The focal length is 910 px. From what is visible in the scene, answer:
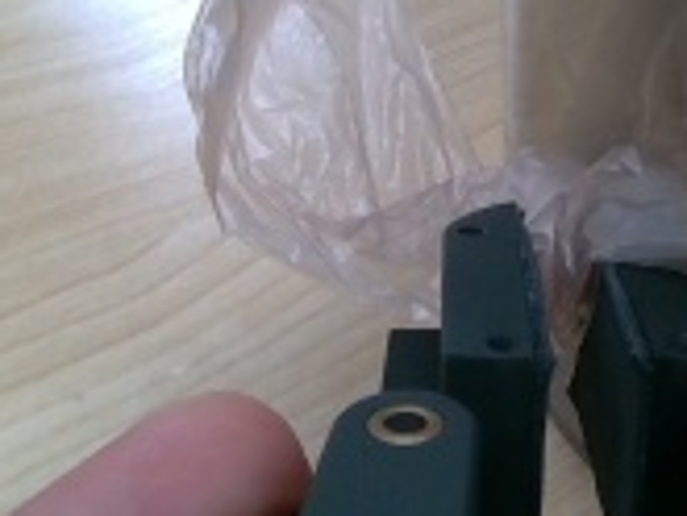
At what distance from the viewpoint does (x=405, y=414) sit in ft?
0.248

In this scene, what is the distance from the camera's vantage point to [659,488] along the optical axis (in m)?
0.079

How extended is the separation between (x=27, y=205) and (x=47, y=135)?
23 mm

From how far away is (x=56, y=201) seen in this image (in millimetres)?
221

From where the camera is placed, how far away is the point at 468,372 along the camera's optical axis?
80 millimetres

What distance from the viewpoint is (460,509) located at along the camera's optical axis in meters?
0.064

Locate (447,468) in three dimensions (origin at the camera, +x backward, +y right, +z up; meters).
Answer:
(-0.068, 0.008, -0.016)

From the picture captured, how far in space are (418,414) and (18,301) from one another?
0.148 metres

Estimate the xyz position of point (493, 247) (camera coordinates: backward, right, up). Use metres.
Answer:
(-0.102, 0.017, 0.001)

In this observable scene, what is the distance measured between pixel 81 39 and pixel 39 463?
0.129 meters

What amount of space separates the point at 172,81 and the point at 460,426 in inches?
7.49

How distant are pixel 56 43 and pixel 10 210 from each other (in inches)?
2.43

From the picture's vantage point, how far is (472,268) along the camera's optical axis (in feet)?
0.311

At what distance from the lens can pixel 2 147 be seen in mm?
235

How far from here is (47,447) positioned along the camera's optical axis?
0.181m

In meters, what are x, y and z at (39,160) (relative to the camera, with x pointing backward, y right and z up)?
(-0.231, -0.072, 0.024)

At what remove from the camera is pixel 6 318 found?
201 millimetres
